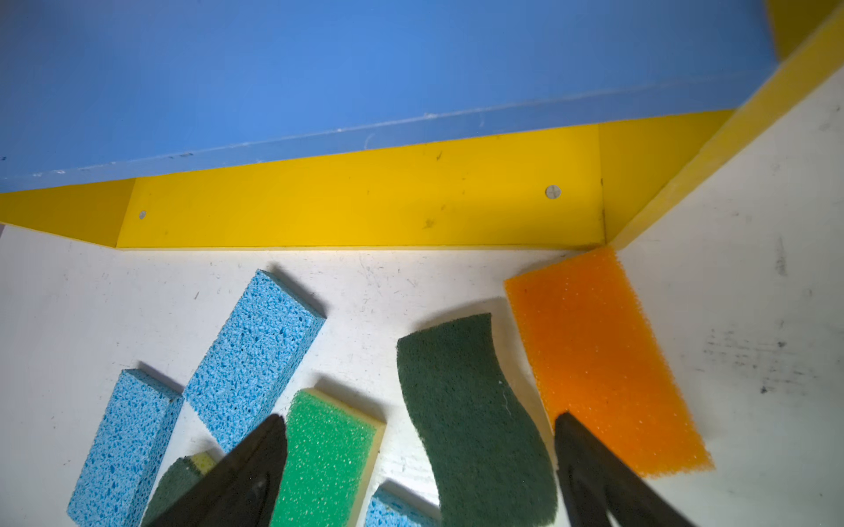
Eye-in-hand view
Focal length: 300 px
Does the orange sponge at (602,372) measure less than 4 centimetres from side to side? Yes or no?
no
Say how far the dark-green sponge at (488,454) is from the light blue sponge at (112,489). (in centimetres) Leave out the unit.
33.2
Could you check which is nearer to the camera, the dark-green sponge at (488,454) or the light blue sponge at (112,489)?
dark-green sponge
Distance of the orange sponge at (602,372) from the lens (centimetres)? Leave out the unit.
16.7
